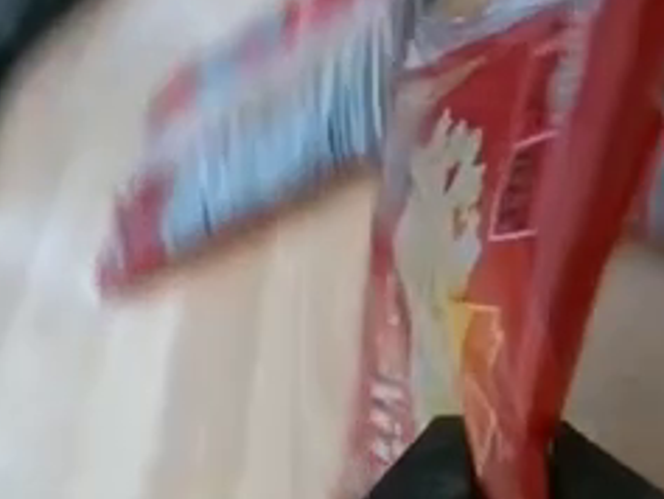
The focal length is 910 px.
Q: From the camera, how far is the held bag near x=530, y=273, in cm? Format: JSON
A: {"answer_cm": 9.5}
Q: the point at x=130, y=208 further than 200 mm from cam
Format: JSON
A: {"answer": true}
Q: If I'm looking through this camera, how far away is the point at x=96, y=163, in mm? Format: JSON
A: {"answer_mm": 477}
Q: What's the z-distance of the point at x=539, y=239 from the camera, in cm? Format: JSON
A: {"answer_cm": 9.6}
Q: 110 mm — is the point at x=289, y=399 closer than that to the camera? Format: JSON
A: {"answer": false}
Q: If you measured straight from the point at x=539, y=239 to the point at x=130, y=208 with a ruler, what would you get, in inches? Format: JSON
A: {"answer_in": 11.8}
